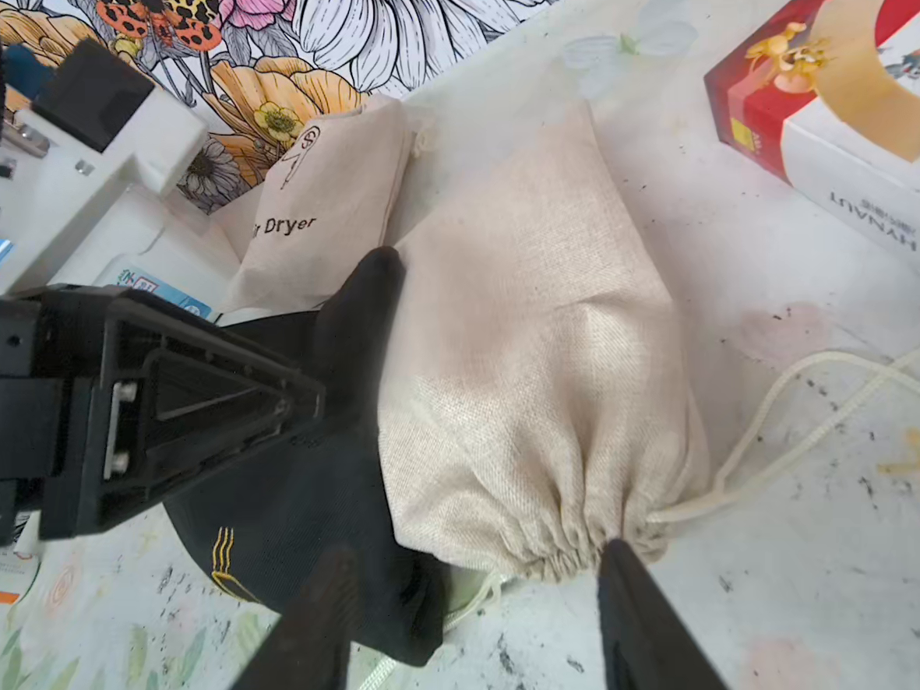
width of the beige pouch @ [543, 439] in scene: 123 millimeters
the black cloth @ [299, 498] to the beige pouch @ [543, 439] straight line: 133 millimeters
the beige pouch @ [543, 439] len: 182 millimeters
